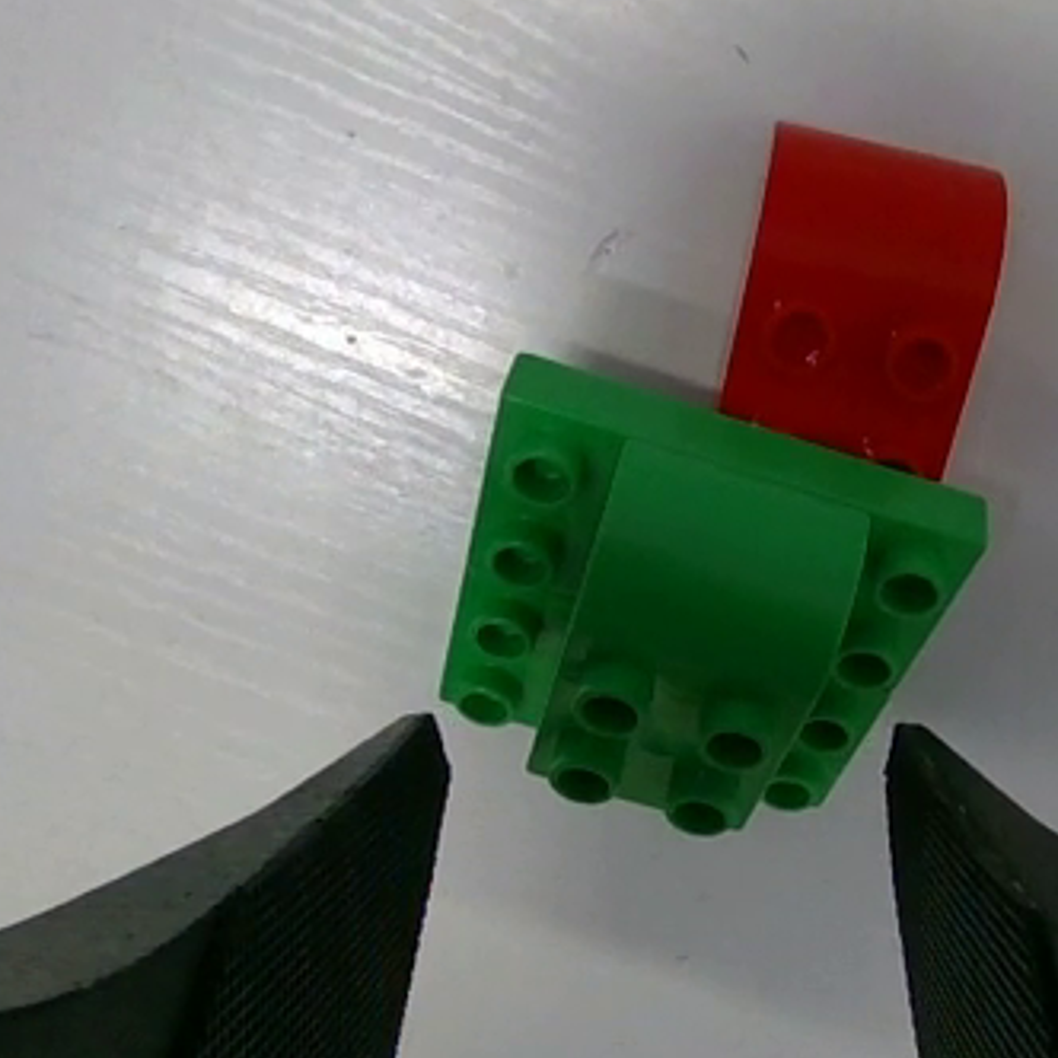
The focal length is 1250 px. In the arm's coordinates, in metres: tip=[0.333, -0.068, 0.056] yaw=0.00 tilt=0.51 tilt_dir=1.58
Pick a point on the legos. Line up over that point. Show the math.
Legos: at (715, 603)
Where the gripper would land: (662, 723)
Offset right in the image ≈ 0.006 m
Offset up in the image ≈ 0.018 m
Image right, in the arm's axes = (cos(yaw), sin(yaw)) = (cos(0.00), sin(0.00)) = (1.000, 0.000)
Image up, in the arm's axes = (-sin(yaw), cos(yaw)) = (0.000, 1.000)
Move = offset right × image right + offset up × image up = 0.006 × (1.000, 0.000) + 0.018 × (0.000, 1.000) = (0.006, 0.018) m
New position = tip + move = (0.333, -0.068) + (0.006, 0.018) = (0.339, -0.050) m
Length of the move = √(0.006² + 0.018²) = 0.019 m
Already lined up (within 0.02 m)? 0.019 < 0.02, so yes
